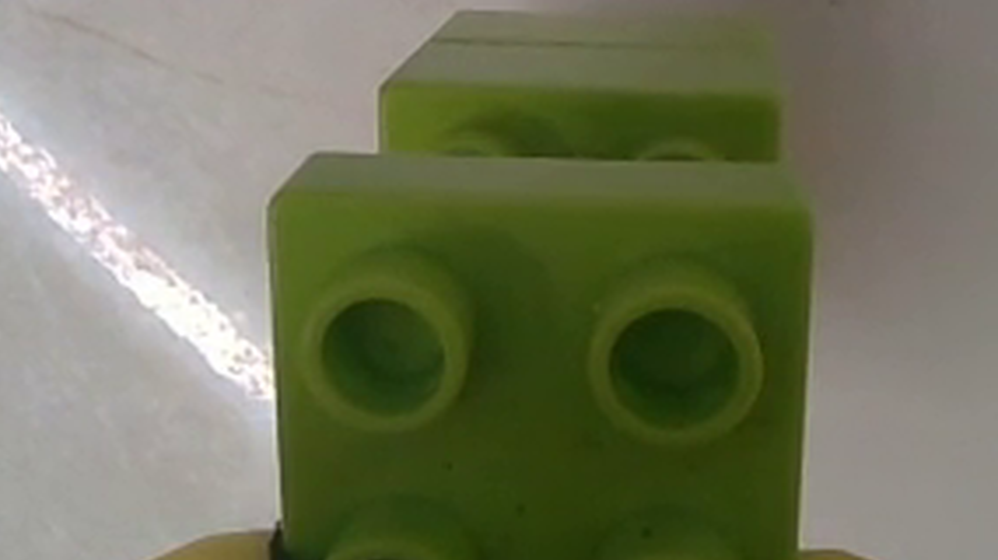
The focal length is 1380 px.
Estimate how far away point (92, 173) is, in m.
0.195
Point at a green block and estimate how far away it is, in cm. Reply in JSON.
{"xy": [541, 358], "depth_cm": 7.9}
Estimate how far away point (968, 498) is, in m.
0.190
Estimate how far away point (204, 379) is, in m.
0.201
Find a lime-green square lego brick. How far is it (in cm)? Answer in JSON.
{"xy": [463, 96], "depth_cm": 11.0}
